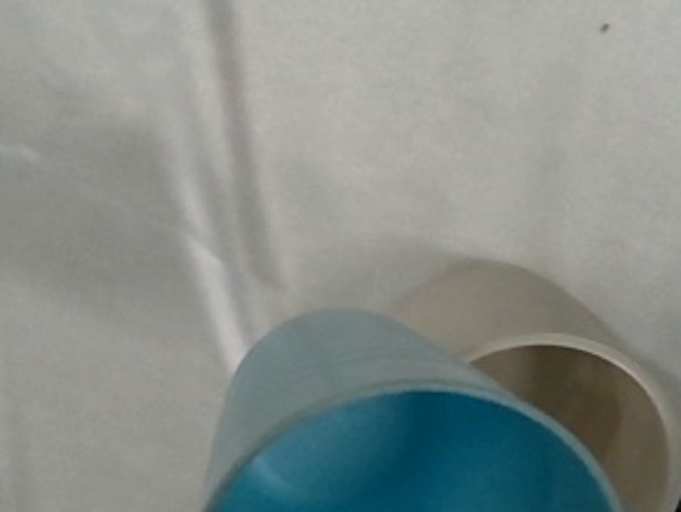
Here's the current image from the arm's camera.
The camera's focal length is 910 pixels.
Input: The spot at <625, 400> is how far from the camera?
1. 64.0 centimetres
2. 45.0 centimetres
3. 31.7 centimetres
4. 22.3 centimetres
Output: 3
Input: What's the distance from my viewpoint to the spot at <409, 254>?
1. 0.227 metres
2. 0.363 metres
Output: 2
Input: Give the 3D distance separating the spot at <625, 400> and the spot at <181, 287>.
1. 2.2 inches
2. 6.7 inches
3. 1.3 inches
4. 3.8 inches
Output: 2
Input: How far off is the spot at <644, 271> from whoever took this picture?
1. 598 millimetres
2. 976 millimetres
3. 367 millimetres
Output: 3
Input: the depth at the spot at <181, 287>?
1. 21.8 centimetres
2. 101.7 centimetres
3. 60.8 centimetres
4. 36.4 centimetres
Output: 4
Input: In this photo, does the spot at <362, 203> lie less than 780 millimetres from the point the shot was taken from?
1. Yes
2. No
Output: 1
